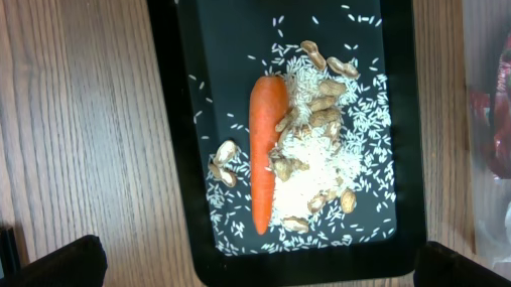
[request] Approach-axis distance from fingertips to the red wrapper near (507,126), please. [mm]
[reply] approximately 147 millimeters
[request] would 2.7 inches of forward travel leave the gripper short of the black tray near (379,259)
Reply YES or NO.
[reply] YES
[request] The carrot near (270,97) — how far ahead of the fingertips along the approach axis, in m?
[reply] approximately 0.172 meters
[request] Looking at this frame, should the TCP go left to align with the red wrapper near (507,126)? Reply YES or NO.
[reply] NO
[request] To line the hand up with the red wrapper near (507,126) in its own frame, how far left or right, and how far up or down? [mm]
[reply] 181 millimeters right, 24 millimeters down
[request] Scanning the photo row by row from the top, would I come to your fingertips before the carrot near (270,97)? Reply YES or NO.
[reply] NO
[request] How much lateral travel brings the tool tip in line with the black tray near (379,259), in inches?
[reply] 4.2 inches right
